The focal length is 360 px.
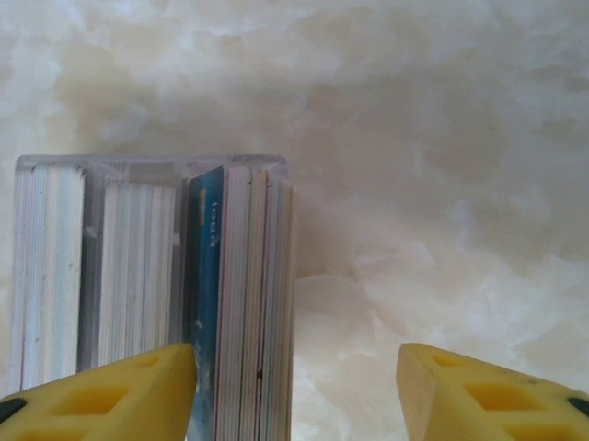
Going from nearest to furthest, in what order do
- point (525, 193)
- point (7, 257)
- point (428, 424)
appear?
1. point (428, 424)
2. point (525, 193)
3. point (7, 257)

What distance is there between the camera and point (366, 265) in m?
0.158

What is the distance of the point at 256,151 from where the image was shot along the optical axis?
0.163 meters

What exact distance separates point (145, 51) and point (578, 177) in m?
0.199

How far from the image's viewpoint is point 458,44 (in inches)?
6.03

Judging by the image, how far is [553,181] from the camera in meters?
0.149

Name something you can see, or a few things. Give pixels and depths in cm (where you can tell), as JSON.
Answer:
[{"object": "blue card", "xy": [205, 303], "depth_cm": 10.0}, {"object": "pale slotted rack", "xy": [148, 163]}]

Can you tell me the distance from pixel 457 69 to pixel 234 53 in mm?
99

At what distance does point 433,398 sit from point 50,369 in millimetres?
108

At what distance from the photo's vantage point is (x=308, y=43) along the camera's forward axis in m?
0.160

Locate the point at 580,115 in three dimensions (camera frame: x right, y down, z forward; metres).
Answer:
(0.118, -0.045, 0.148)

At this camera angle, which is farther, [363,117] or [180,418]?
[363,117]

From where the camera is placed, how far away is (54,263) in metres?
0.109

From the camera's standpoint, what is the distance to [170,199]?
0.341 feet

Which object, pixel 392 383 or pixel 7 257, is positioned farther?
pixel 7 257

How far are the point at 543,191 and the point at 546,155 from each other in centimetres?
1.5

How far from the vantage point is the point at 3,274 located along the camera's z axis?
178 millimetres

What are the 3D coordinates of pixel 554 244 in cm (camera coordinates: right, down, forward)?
(10.8, 0.9, 15.0)
